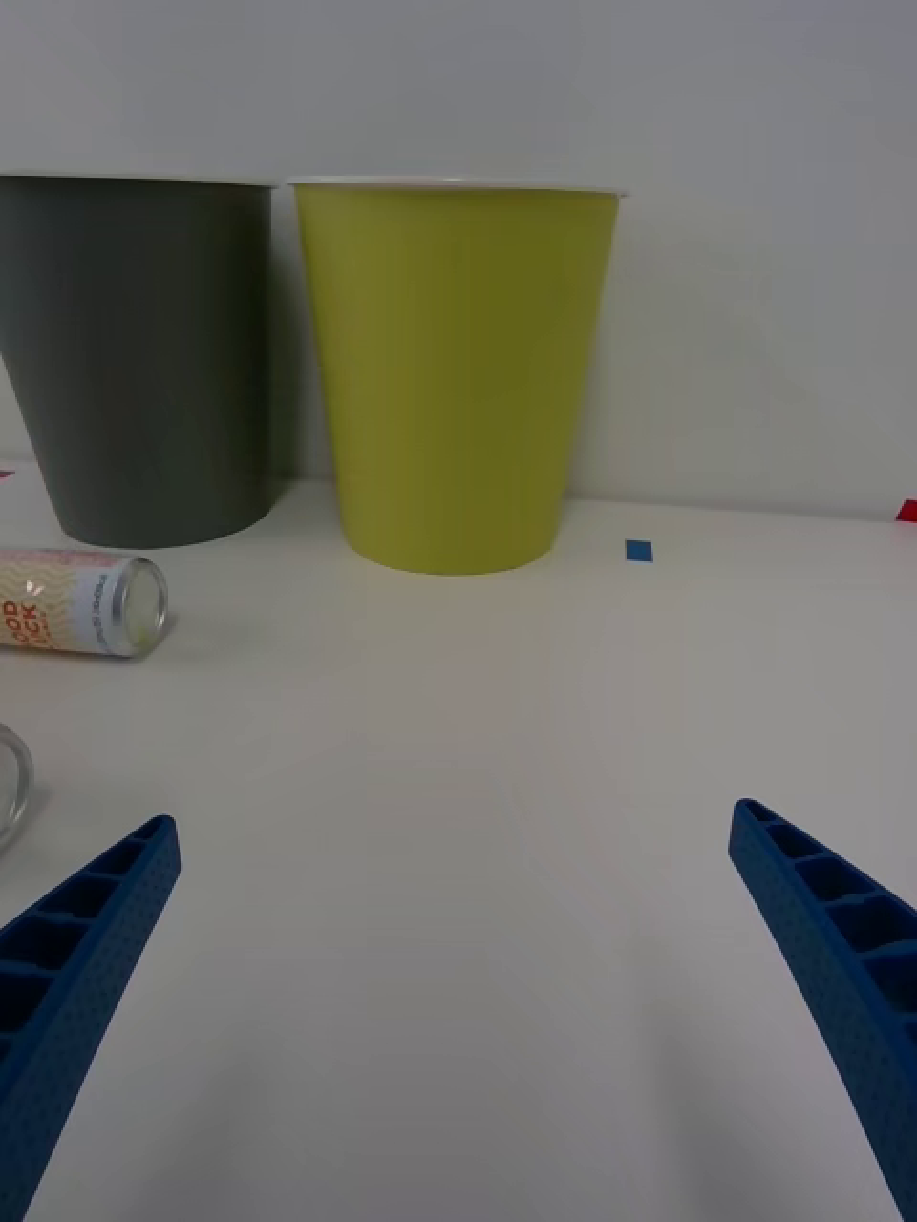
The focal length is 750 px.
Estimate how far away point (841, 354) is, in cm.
56.6
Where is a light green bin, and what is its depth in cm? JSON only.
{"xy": [453, 382], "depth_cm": 43.2}
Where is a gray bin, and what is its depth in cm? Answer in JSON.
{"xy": [144, 363], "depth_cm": 45.7}
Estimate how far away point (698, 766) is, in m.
0.335
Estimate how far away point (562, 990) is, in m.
0.236
